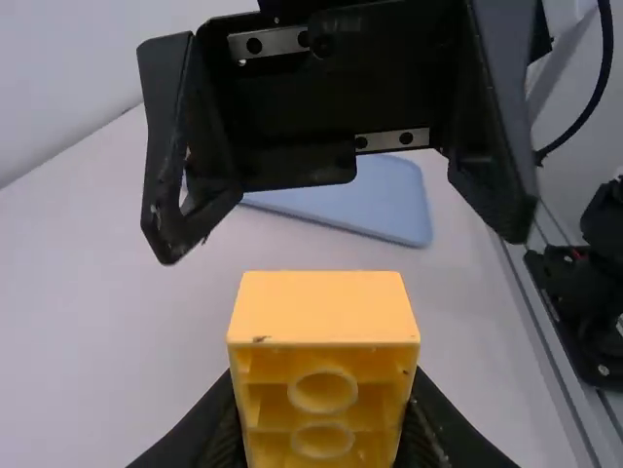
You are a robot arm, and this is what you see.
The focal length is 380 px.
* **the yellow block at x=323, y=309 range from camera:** 0.07 m
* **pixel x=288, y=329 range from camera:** 0.07 m
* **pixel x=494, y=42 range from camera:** 0.10 m
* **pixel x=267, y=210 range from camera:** 0.55 m
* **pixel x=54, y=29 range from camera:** 0.52 m
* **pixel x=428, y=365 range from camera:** 0.39 m
